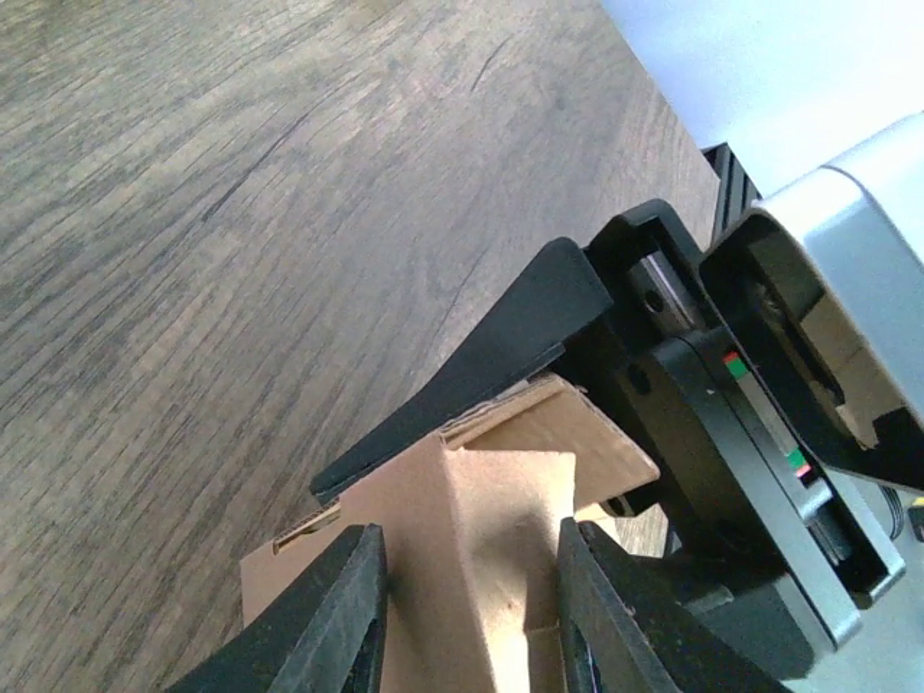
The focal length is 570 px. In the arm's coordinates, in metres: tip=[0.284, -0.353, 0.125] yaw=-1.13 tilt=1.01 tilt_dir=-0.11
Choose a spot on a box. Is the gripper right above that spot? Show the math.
Box: at (469, 506)
Going straight down, the gripper lands at: (471, 557)
Offset right in the picture ~ -0.009 m
Offset up in the picture ~ 0.007 m
Picture right, in the arm's axes = (cos(yaw), sin(yaw)) = (cos(-1.13), sin(-1.13)) = (0.427, -0.904)
Picture up, in the arm's axes = (-sin(yaw), cos(yaw)) = (0.904, 0.427)
Move = offset right * picture right + offset up * picture up = -0.009 * (0.427, -0.904) + 0.007 * (0.904, 0.427) = (0.002, 0.011) m
Target = tip + move = (0.284, -0.353) + (0.002, 0.011) = (0.286, -0.342) m
Distance to move = sqrt(0.002**2 + 0.011**2) = 0.011 m
Lined up (within 0.02 m)? 0.011 < 0.02, so yes
